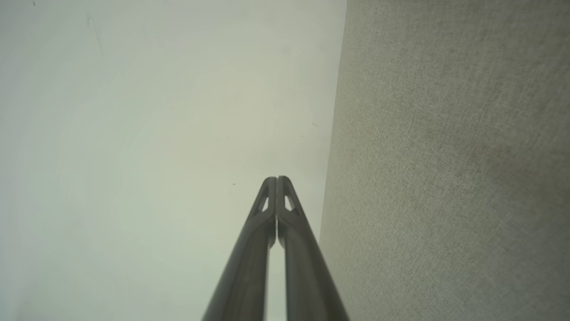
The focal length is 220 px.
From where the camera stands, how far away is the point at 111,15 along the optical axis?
397mm
